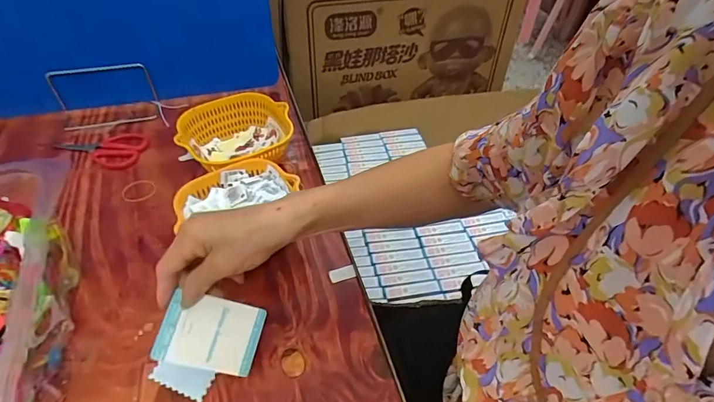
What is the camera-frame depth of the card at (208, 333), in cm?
38.1
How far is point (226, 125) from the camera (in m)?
0.568
